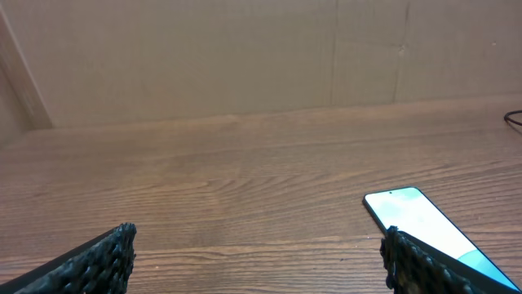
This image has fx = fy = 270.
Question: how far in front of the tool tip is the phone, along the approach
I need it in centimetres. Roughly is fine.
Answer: 19 centimeters

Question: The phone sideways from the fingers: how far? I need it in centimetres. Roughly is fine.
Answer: Right by 17 centimeters

